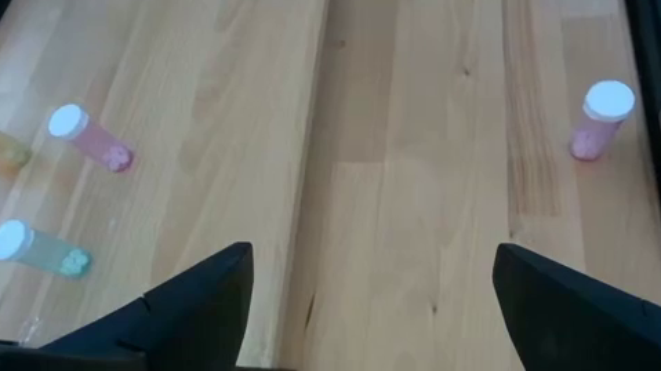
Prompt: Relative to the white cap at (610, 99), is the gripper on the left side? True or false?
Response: True.

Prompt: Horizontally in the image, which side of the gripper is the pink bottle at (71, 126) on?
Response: Left.

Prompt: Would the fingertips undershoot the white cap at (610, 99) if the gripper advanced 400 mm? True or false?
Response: False.

